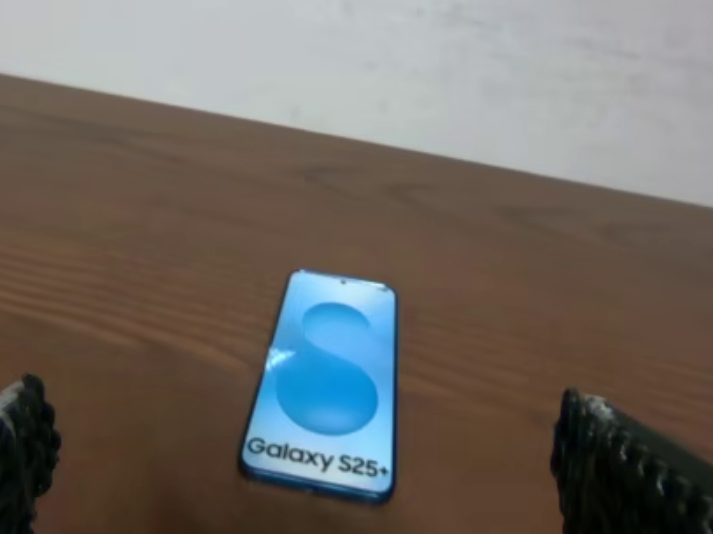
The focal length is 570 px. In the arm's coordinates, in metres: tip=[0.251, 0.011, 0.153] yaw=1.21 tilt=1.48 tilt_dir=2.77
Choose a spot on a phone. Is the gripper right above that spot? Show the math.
Phone: at (324, 386)
Going straight down, the gripper lands: below the picture
Gap right in the picture ≈ 0.032 m
Gap up in the picture ≈ 0.155 m
Picture right, in the arm's axes = (cos(yaw), sin(yaw)) = (cos(1.21), sin(1.21)) = (0.353, 0.936)
Picture up, in the arm's axes = (-sin(yaw), cos(yaw)) = (-0.936, 0.353)
Move = gap right * picture right + gap up * picture up = 0.032 * (0.353, 0.936) + 0.155 * (-0.936, 0.353) = (-0.134, 0.085) m
New position = tip + move = (0.251, 0.011) + (-0.134, 0.085) = (0.117, 0.096) m
Length of the move = sqrt((-0.134)^2 + 0.085^2) = 0.159 m
Lined up (within 0.02 m)? 0.159 >= 0.02, so no
